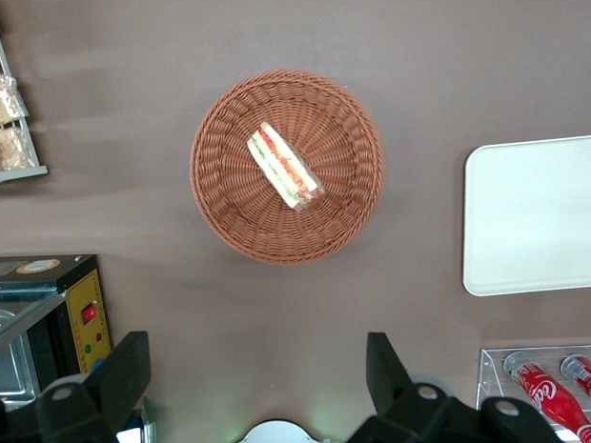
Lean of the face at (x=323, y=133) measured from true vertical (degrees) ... 87 deg
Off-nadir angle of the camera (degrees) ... 14 deg
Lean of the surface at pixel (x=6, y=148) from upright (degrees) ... 80 deg
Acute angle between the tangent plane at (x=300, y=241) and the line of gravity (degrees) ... 48 deg
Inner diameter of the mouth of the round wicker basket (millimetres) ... 274 millimeters
